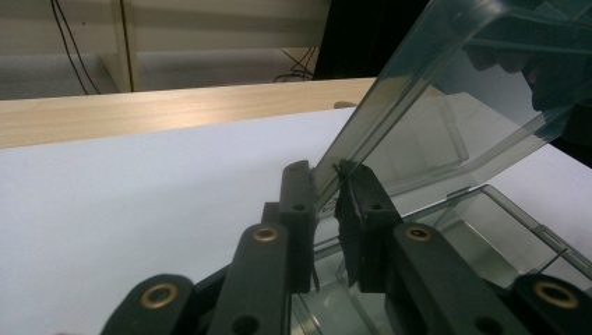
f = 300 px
Estimate the distance between the camera and the spot at (346, 115).
In camera coordinates, the spot at (346, 115) has a depth of 35.9 centimeters.

Which is closer: the spot at (180, 92), the spot at (108, 197)?
In the depth comparison of the spot at (180, 92) and the spot at (108, 197), the closer one is the spot at (108, 197).

Estimate how far from the lens the spot at (91, 55) is.
Along the camera's viewing axis, the spot at (91, 55) is 121.3 centimeters out.

From the camera's viewpoint, is the spot at (224, 67) closer in than the spot at (527, 222)? Answer yes or no.
No.

How far is the spot at (176, 63) from me, looking through this camera?
Measured from the camera, the spot at (176, 63) is 163.0 centimeters away.

Estimate the true distance between the spot at (346, 115) and the spot at (91, 55).
The spot at (91, 55) lies at a distance from the spot at (346, 115) of about 129.3 centimeters.

